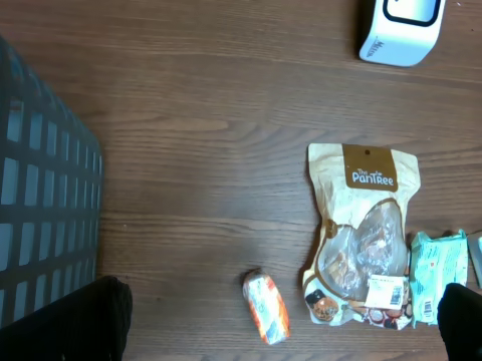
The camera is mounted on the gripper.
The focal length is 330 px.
[request] How much does the wrist need to advance for the fingertips to be even with the grey basket near 30,156? Tell me briefly.
[reply] Estimated 114 mm.
[request] From the wrist camera view, is the grey basket near 30,156 on the gripper's left side?
[reply] Yes.
